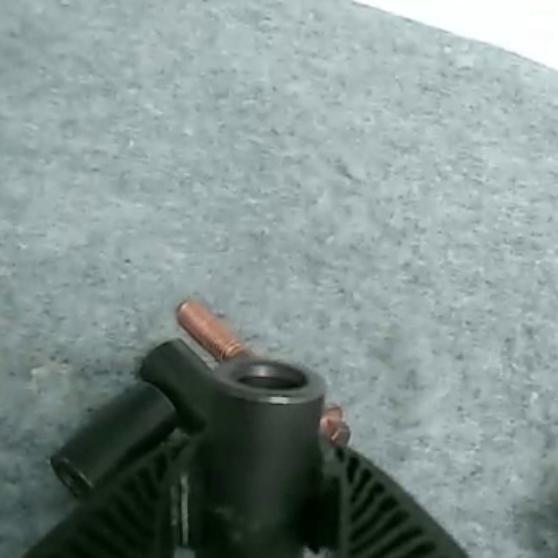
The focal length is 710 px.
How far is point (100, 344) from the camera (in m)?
0.234
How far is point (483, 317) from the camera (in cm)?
26.8
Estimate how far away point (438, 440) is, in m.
0.228
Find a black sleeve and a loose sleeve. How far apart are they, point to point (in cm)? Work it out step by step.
Black sleeve: pixel (245, 413), depth ≈ 11.3 cm
Loose sleeve: pixel (111, 438), depth ≈ 19.9 cm
Difference in the image plane ≈ 4.7 cm
Depth difference = 19.9 - 11.3 = 8.6 cm
Total distance = √(difference in the image plane² + depth difference²) = √(4.7² + 8.6²) = 9.8 cm
